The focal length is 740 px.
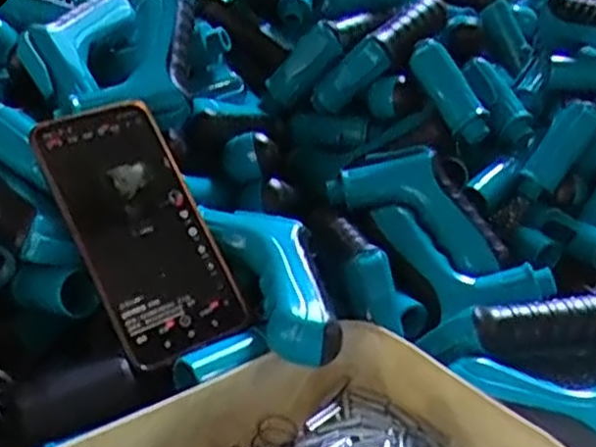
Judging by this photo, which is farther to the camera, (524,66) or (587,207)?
(524,66)

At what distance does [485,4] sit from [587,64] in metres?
0.14

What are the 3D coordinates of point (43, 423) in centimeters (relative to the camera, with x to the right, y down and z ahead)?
(-13.5, 10.6, 40.0)

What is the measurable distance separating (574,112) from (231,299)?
30.7cm

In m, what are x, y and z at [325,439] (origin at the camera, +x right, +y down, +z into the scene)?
(0.017, 0.128, 0.440)

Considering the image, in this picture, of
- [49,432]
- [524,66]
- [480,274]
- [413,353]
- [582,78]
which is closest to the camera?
[49,432]

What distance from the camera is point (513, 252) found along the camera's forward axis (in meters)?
0.56

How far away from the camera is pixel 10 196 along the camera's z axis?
456 mm

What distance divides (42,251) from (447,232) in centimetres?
27.3

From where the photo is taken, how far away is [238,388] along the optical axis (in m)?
0.44

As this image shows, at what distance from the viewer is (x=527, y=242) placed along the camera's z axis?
1.839 ft

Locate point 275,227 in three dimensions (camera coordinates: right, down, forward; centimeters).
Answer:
(-1.4, 0.3, 48.1)

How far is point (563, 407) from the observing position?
41.5cm

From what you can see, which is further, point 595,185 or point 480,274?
point 595,185

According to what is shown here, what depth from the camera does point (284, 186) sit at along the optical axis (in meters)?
0.56

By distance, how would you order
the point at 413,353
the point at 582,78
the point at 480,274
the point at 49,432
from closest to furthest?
the point at 49,432
the point at 413,353
the point at 480,274
the point at 582,78

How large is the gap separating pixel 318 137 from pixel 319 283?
20.2cm

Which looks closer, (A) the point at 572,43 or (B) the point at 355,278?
(B) the point at 355,278

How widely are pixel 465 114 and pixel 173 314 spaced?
0.27 meters

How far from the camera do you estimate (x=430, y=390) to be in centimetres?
43.6

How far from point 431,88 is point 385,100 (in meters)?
0.05

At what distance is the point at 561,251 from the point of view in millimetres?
558

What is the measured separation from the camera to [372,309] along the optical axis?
0.48 m
